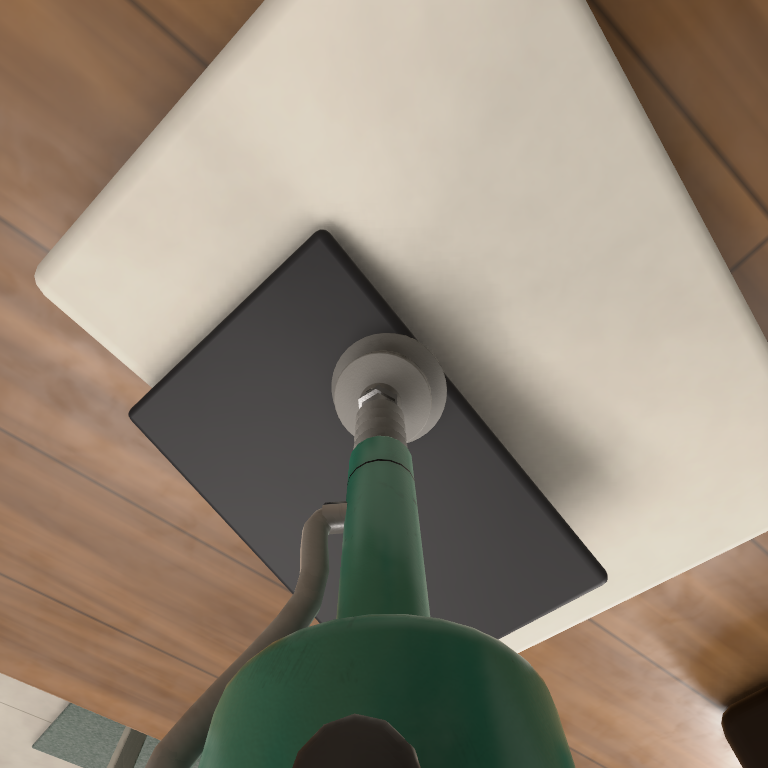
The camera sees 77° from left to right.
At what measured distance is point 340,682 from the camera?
0.06m

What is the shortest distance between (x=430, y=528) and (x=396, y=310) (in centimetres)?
9.0

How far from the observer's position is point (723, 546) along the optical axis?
24.3 centimetres

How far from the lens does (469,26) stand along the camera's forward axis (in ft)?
0.49

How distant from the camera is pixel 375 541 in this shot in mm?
97

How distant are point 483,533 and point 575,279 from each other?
4.21 inches

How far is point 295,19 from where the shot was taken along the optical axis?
0.15 meters

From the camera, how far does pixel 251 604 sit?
1.151 feet

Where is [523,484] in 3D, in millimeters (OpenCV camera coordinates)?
(54, 39, 185)

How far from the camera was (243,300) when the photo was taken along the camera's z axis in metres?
0.19

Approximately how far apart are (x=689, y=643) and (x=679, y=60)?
0.39m

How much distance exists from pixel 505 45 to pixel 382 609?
16.8cm

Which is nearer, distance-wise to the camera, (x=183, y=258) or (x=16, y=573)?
(x=183, y=258)

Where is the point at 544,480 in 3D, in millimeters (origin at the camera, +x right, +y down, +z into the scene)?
(76, 46, 227)

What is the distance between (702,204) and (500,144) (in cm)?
12.8

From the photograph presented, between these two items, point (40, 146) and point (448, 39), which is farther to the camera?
point (40, 146)

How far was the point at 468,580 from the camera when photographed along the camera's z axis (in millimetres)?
201

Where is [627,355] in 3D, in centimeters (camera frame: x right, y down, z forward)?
(10.1, -1.2, 19.9)

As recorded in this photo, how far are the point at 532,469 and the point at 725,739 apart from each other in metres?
0.40

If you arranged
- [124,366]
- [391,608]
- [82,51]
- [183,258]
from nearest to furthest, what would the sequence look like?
[391,608], [183,258], [82,51], [124,366]

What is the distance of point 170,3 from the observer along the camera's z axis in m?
0.20

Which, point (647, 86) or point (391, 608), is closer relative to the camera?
point (391, 608)

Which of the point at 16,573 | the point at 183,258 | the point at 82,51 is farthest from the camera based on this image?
the point at 16,573
